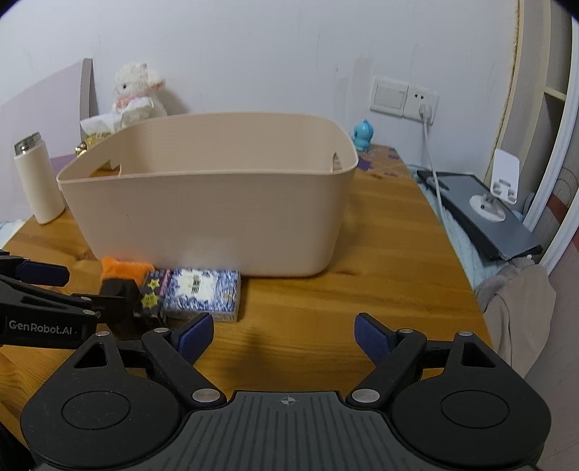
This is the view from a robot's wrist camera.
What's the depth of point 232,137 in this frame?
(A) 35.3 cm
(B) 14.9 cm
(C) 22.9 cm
(A) 35.3 cm
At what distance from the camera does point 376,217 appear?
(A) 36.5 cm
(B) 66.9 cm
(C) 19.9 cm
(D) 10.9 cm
(A) 36.5 cm
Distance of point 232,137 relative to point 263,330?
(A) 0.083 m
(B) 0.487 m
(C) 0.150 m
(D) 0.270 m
(D) 0.270 m
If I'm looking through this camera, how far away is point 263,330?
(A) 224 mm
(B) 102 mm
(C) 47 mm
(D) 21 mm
(A) 224 mm
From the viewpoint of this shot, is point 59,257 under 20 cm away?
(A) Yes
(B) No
(B) No
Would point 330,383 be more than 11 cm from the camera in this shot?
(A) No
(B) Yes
(B) Yes
